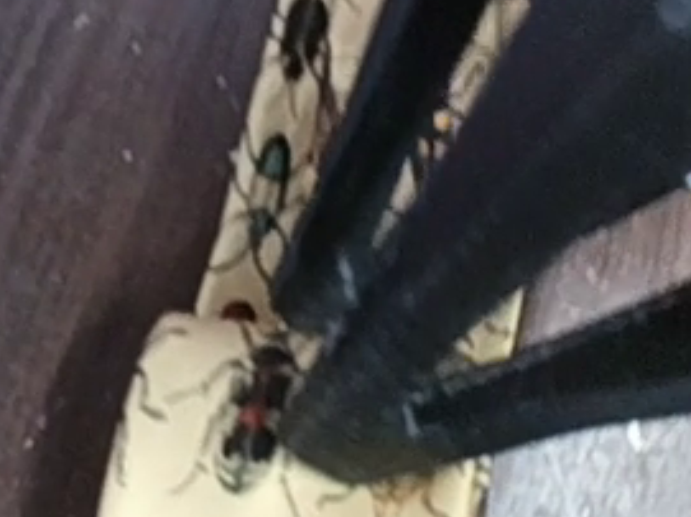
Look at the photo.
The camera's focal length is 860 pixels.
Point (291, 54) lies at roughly seven inches from the camera.
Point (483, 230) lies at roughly three inches from the camera.
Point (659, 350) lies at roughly four inches from the camera.
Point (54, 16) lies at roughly seven inches from the camera.
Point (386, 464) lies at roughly four inches from the camera.
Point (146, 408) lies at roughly four inches from the camera.
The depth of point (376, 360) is four inches.
